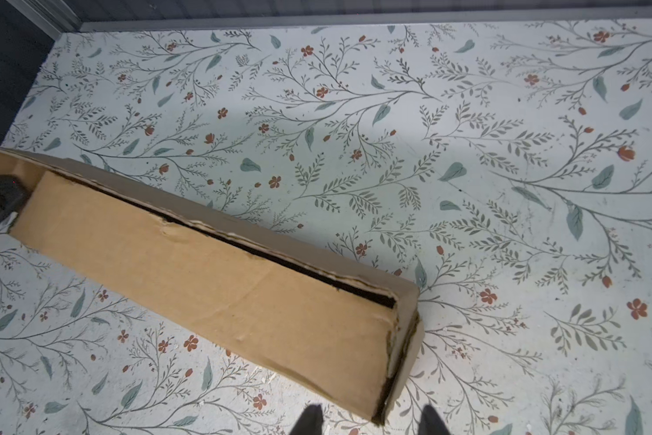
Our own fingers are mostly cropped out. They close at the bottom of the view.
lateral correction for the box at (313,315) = left
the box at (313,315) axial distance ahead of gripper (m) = 0.058
